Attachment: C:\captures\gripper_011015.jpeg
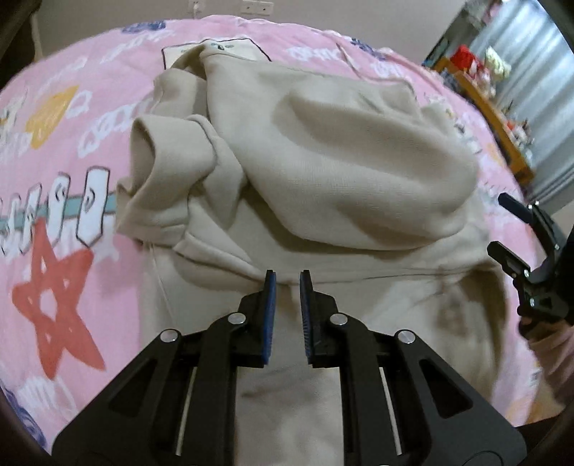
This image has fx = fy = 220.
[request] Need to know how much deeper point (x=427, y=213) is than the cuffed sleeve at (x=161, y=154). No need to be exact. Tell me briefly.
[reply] It's 44 mm farther away.
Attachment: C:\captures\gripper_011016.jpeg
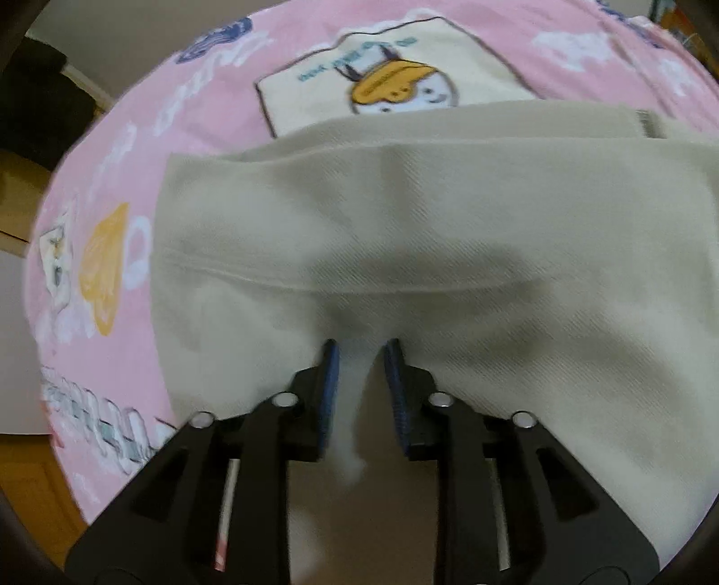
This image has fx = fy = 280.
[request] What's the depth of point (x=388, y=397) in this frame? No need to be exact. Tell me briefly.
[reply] Looks like 112 mm.
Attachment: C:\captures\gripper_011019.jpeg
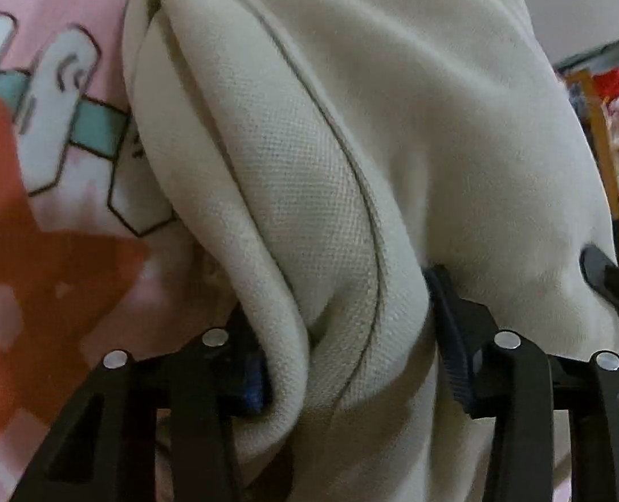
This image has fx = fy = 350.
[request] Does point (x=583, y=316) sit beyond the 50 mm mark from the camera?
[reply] Yes.
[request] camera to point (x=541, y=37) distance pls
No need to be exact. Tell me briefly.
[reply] Roughly 1197 mm from the viewpoint.
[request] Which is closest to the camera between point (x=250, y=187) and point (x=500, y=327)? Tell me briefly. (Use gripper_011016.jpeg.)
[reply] Going with point (x=500, y=327).
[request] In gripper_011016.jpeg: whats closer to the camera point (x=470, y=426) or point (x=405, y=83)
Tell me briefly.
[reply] Point (x=470, y=426), by the look of it.
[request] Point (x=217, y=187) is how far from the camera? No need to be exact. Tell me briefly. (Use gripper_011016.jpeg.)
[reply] About 150 mm.
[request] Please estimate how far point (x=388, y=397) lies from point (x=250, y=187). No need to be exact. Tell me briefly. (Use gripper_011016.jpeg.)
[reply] My estimate is 132 mm.
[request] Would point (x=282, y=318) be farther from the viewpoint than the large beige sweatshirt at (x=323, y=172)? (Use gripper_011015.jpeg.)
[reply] Yes.
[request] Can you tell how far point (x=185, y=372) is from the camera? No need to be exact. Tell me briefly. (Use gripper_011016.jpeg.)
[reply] That's 140 mm.
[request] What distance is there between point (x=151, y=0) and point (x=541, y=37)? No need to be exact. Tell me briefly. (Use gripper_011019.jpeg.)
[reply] Just about 1857 mm.
